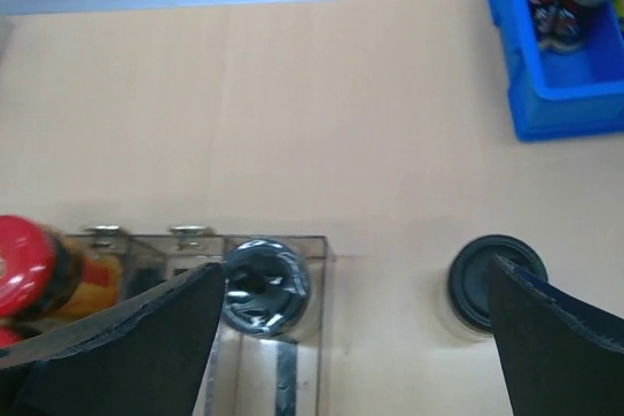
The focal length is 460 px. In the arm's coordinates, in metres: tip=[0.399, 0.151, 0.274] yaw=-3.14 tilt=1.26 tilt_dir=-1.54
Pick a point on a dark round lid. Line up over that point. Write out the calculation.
Dark round lid: pixel (268, 284)
Where the gripper would land: (388, 345)
Gap right in the image ≈ -0.068 m
Gap up in the image ≈ 0.026 m
Image right, in the arm's axes = (cos(yaw), sin(yaw)) = (cos(-3.14), sin(-3.14)) = (-1.000, -0.002)
Image up, in the arm's axes = (-sin(yaw), cos(yaw)) = (0.002, -1.000)
Move = gap right × image right + gap up × image up = -0.068 × (-1.000, -0.002) + 0.026 × (0.002, -1.000) = (0.068, -0.026) m
New position = tip + move = (0.399, 0.151) + (0.068, -0.026) = (0.467, 0.125) m
Distance to move = √(0.068² + (-0.026)²) = 0.073 m
Lined up to begin with (within 0.02 m)? 0.073 ≥ 0.02, so no
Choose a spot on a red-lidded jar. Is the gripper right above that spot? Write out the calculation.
Red-lidded jar: pixel (49, 275)
Where the gripper would land: (388, 345)
Gap right in the image ≈ -0.204 m
Gap up in the image ≈ 0.031 m
Image right, in the arm's axes = (cos(yaw), sin(yaw)) = (cos(-3.14), sin(-3.14)) = (-1.000, -0.002)
Image up, in the arm's axes = (-sin(yaw), cos(yaw)) = (0.002, -1.000)
Move = gap right × image right + gap up × image up = -0.204 × (-1.000, -0.002) + 0.031 × (0.002, -1.000) = (0.204, -0.031) m
New position = tip + move = (0.399, 0.151) + (0.204, -0.031) = (0.603, 0.120) m
Distance to move = √(0.204² + (-0.031)²) = 0.206 m
Lined up (within 0.02 m)? 0.206 ≥ 0.02, so no
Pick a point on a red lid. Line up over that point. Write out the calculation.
Red lid: pixel (26, 248)
Where the gripper would land: (388, 345)
Gap right in the image ≈ -0.214 m
Gap up in the image ≈ 0.045 m
Image right, in the arm's axes = (cos(yaw), sin(yaw)) = (cos(-3.14), sin(-3.14)) = (-1.000, -0.002)
Image up, in the arm's axes = (-sin(yaw), cos(yaw)) = (0.002, -1.000)
Move = gap right × image right + gap up × image up = -0.214 × (-1.000, -0.002) + 0.045 × (0.002, -1.000) = (0.214, -0.045) m
New position = tip + move = (0.399, 0.151) + (0.214, -0.045) = (0.613, 0.106) m
Distance to move = √(0.214² + (-0.045)²) = 0.219 m
Lined up to begin with (within 0.02 m)? 0.219 ≥ 0.02, so no
